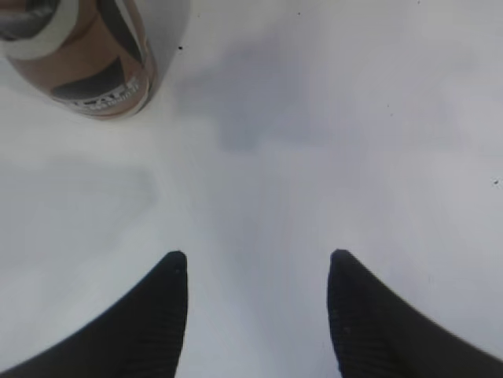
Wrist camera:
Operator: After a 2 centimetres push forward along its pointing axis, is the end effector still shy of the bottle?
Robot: Yes
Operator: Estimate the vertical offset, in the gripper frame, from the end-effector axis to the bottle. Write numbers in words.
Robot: Up six centimetres
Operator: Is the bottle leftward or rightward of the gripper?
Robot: Left
